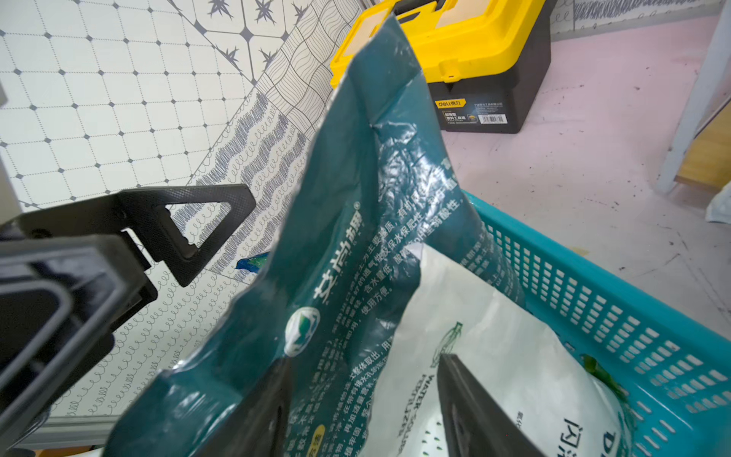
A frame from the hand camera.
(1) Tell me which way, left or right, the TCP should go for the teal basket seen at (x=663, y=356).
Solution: right
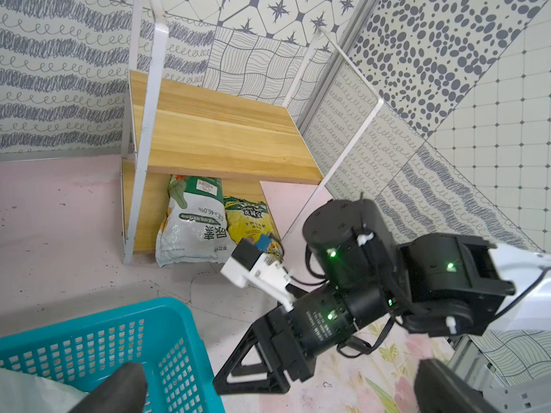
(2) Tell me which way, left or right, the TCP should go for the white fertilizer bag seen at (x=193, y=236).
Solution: left
